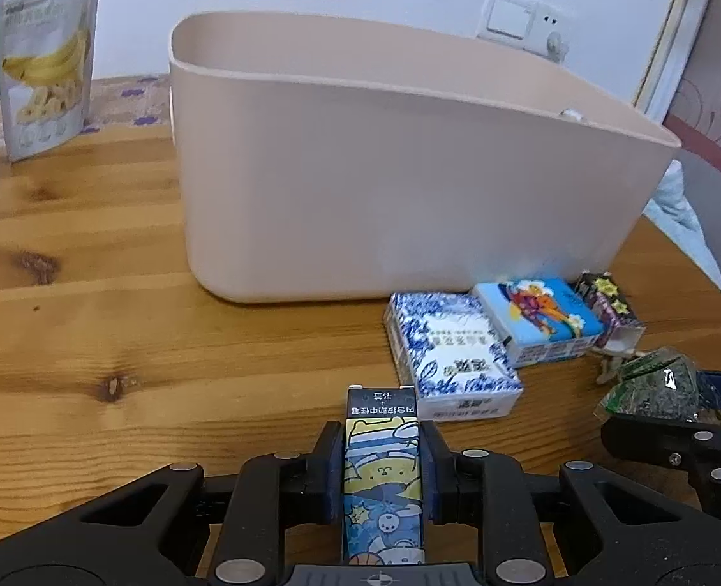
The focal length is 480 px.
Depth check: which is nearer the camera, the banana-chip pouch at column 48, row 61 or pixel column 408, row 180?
pixel column 408, row 180
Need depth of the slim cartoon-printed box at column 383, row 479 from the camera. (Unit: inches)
about 5.0 inches
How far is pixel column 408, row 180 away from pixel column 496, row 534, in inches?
about 6.0 inches
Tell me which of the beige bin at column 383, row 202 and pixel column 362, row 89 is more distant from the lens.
the beige bin at column 383, row 202
